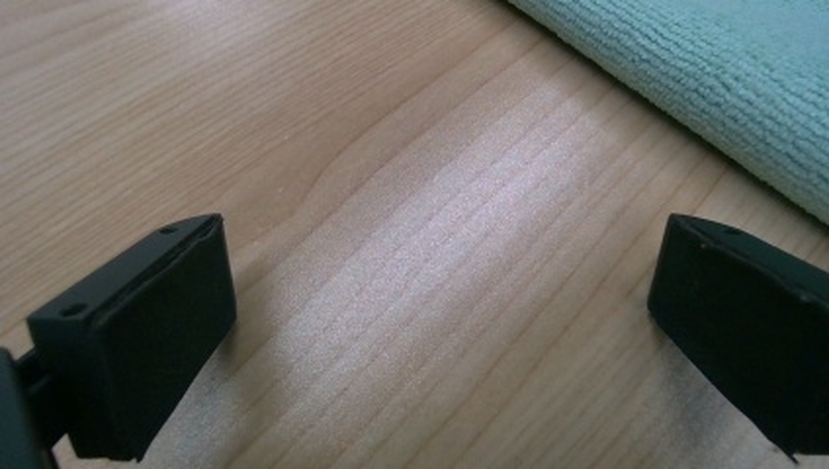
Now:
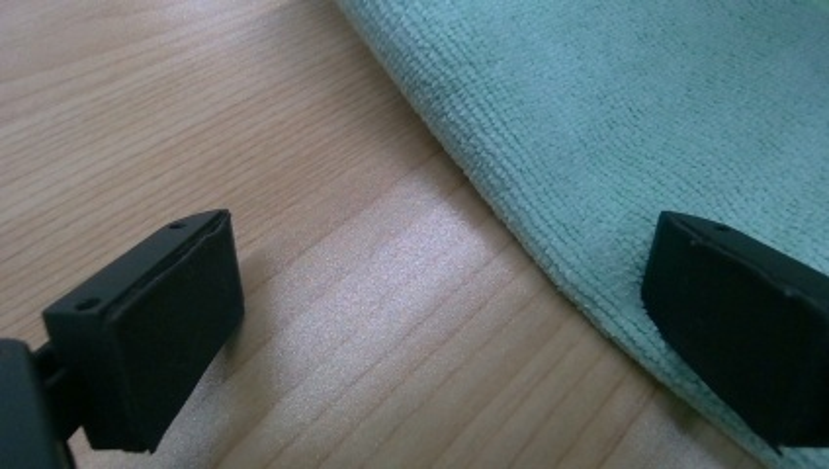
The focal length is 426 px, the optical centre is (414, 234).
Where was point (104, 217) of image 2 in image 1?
[233, 83]
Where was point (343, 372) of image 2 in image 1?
[451, 184]
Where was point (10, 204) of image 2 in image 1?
[155, 76]
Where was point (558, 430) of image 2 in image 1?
[634, 220]
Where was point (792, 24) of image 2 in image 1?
out of view
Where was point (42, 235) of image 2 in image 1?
[184, 97]
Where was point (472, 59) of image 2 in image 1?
out of view
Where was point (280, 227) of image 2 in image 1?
[383, 84]
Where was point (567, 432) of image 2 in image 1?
[642, 221]
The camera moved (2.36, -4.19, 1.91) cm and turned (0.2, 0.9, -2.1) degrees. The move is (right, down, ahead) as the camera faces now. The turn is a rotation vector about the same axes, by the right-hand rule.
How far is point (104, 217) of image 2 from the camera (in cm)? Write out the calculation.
Match in image 1: (233, 83)
Lens distortion: small
With the camera's turn undone = (233, 83) rotated by (-0.2, -0.9, 2.1) degrees = (231, 77)
Disparity in y = 77 - 217 = -140 px
Pixels from centre = 77 - 234 = -157 px
Depth = (focal length * move down - pixels from centre * move ahead) / disparity = (426 * (-4.19) - (-157) * 1.91) / (-140) = (-1784.94 - (-299.87)) / (-140) = -1485.07 / (-140) = 10.6 cm
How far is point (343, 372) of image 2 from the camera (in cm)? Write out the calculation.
Match in image 1: (451, 184)
Lens distortion: small
With the camera's turn undone = (451, 184) rotated by (-0.2, -0.9, 2.1) degrees = (446, 187)
Disparity in y = 187 - 372 = -185 px
Pixels from centre = 187 - 234 = -47 px
Depth = (focal length * move down - pixels from centre * move ahead) / disparity = (426 * (-4.19) - (-47) * 1.91) / (-185) = (-1784.94 - (-89.77)) / (-185) = -1695.17 / (-185) = 9.2 cm
